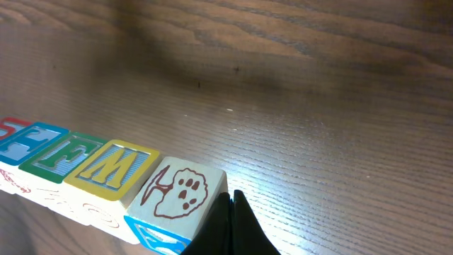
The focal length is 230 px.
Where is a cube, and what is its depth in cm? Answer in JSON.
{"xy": [104, 183], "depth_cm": 9.7}
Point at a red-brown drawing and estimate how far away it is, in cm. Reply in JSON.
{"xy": [185, 197], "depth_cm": 9.0}
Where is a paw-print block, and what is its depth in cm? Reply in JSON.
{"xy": [170, 205], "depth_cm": 8.8}
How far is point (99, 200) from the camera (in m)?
0.093
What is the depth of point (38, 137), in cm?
13.3
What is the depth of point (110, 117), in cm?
24.7
